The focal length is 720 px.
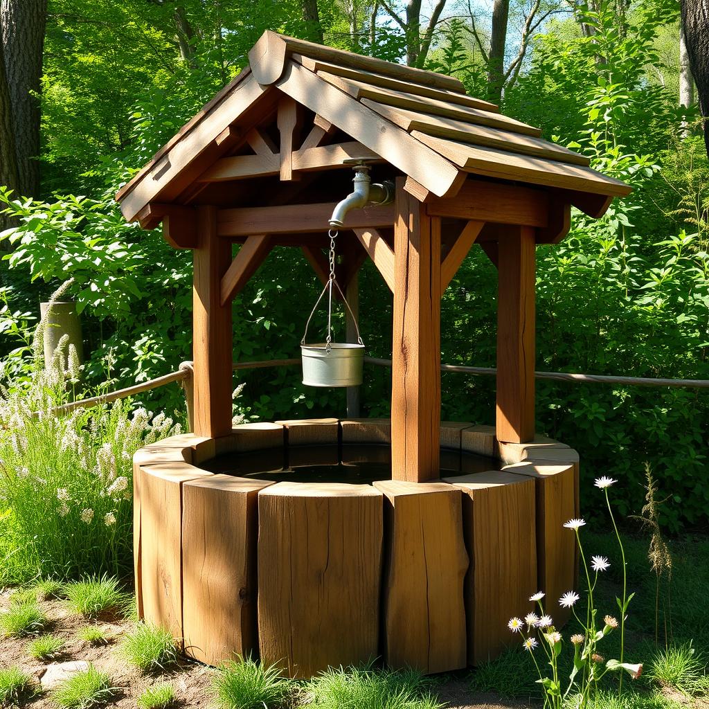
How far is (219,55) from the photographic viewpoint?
24.2 feet

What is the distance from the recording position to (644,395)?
17.7ft

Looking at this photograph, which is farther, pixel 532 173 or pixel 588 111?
pixel 588 111

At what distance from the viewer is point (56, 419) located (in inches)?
175

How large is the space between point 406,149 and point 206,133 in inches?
48.0

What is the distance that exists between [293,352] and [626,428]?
2930 mm

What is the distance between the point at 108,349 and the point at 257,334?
1.55 m

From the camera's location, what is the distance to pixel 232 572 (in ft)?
10.4

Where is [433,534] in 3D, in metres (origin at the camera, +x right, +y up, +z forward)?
(0.34, -0.77, 3.11)

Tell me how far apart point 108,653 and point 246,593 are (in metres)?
0.90

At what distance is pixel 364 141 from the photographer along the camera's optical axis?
3215 mm

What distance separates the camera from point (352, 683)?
9.61 feet

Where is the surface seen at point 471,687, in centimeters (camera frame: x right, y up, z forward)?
(50, -144, 313)

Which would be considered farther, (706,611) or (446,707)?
(706,611)

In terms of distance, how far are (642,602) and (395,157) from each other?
2779 millimetres

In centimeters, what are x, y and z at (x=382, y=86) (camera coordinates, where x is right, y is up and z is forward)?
(15, 141, 380)

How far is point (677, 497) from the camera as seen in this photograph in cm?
505

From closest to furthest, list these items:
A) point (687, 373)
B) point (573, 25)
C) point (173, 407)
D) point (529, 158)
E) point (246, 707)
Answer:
point (246, 707) → point (529, 158) → point (687, 373) → point (173, 407) → point (573, 25)

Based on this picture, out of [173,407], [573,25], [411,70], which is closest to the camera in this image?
[411,70]

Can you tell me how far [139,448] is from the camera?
178 inches

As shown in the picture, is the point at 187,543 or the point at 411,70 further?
the point at 411,70

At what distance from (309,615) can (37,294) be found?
656cm

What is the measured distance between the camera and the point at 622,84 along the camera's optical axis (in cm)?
670
